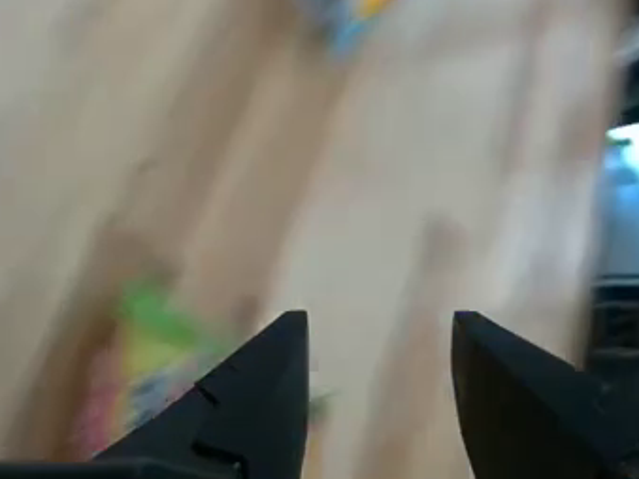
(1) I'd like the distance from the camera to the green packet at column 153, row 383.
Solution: ~0.210 m
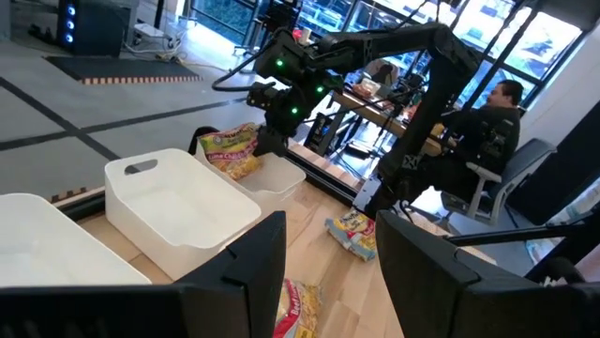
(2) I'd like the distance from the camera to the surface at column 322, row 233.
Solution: ~0.627 m
